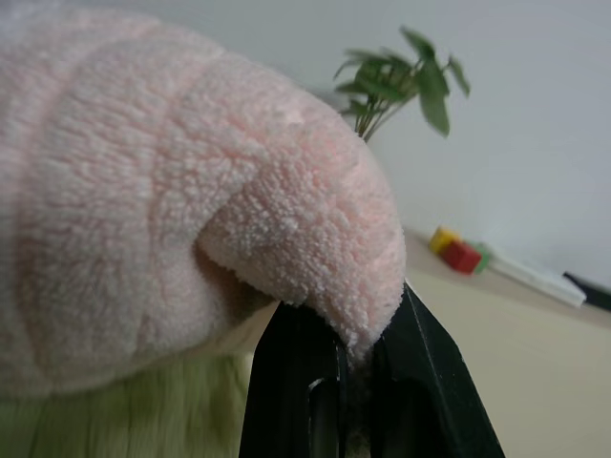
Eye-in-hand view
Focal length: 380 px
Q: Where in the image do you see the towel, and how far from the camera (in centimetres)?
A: (x=143, y=219), 6 centimeters
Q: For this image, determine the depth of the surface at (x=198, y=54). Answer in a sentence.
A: The surface at (x=198, y=54) sits 6 centimeters from the camera.
